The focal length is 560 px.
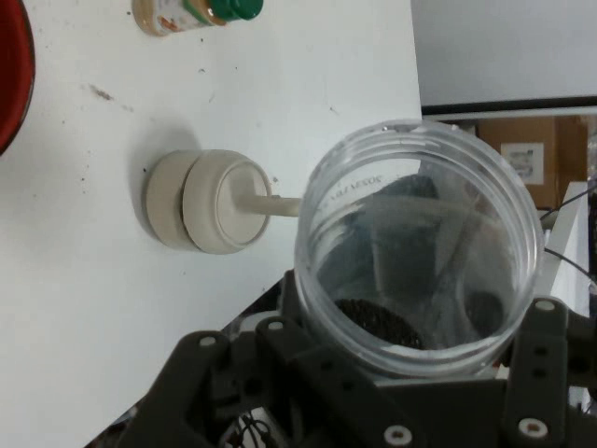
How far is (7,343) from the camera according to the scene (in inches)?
14.58

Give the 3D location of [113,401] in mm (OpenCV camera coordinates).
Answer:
(-145, 139, 443)

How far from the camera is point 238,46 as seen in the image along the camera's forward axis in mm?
537

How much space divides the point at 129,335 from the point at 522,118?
1139mm

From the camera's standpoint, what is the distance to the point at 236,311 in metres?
0.557

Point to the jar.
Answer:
[420,252]

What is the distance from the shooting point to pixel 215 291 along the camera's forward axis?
529 millimetres

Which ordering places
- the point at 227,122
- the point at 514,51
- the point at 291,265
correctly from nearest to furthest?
the point at 227,122, the point at 291,265, the point at 514,51

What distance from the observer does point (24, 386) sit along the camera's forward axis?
15.04 inches

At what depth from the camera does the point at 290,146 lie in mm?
615

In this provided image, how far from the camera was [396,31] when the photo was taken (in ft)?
2.650

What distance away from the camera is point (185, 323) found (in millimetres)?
500

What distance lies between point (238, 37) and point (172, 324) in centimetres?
27.2

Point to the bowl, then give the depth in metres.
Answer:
(12, 70), 0.307 metres

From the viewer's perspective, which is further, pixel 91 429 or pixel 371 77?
pixel 371 77

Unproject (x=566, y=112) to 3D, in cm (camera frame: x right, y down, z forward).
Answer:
(50.5, -21.1, 107.8)

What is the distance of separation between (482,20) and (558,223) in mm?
397

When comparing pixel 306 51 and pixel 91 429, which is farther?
pixel 306 51

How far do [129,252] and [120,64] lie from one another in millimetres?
144
